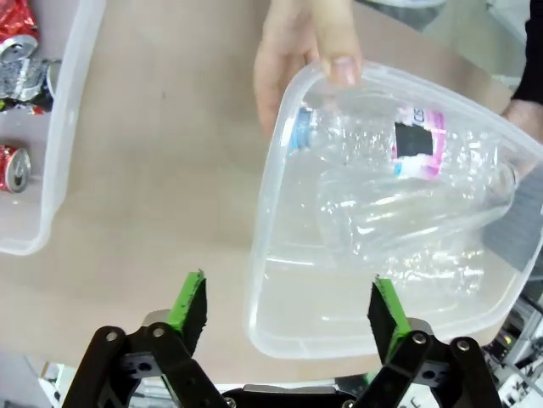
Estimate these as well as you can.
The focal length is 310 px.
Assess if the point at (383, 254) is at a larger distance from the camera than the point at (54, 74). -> Yes
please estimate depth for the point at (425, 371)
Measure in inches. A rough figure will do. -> 4
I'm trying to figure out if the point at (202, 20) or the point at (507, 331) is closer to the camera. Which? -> point at (202, 20)
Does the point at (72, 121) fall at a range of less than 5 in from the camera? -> No
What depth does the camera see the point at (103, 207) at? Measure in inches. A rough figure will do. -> 13
